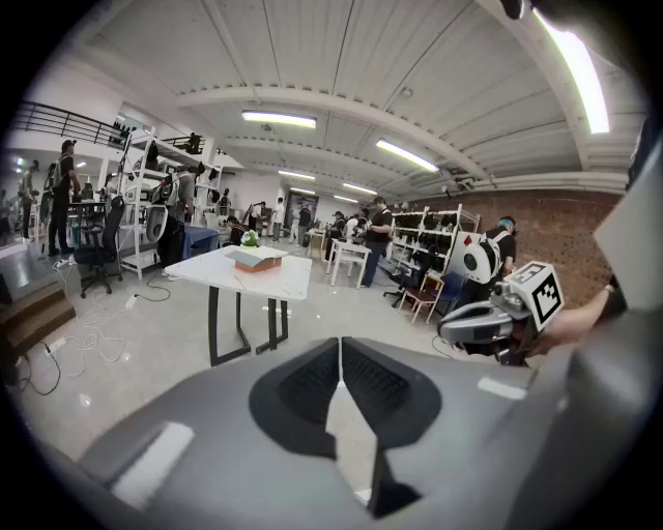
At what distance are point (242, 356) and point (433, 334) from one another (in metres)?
2.197

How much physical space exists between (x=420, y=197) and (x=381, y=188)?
1372 millimetres

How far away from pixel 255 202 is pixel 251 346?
18.177 ft

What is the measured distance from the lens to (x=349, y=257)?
281.4 cm

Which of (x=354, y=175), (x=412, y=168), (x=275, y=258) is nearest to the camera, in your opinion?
(x=275, y=258)

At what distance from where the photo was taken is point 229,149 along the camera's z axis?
3.284 meters

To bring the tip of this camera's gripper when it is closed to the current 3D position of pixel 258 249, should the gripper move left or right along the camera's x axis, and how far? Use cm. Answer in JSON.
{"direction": "left", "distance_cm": 46.7}

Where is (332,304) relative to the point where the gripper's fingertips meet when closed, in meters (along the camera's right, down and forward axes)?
(-0.044, 0.525, 2.031)

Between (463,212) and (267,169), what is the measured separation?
5.944 meters

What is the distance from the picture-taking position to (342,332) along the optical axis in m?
1.589

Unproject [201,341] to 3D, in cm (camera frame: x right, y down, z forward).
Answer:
(-108.6, 63.4, 96.8)

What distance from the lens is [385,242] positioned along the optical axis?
2756 millimetres

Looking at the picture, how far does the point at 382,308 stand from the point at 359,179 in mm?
4485

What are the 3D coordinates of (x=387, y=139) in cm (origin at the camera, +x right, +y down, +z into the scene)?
(99.9, -234.1, 238.5)

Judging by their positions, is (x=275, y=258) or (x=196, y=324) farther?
(x=196, y=324)

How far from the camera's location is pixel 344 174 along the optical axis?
4.807 metres

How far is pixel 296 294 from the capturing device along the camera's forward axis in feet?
2.121

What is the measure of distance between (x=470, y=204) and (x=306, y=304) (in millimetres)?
3854

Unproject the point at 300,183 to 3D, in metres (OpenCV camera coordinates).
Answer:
(-1.171, -2.795, 5.027)

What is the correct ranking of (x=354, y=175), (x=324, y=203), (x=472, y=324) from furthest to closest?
1. (x=324, y=203)
2. (x=354, y=175)
3. (x=472, y=324)

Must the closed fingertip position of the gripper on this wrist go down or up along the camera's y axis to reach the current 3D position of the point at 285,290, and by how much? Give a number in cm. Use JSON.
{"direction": "down", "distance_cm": 6.3}

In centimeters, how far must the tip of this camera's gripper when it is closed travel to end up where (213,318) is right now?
101.7

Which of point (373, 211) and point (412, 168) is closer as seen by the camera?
point (412, 168)

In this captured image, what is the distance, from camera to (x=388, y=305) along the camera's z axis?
2.473 metres

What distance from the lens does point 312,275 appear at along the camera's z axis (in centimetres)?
311.1

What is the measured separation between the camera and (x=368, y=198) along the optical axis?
530.1 centimetres
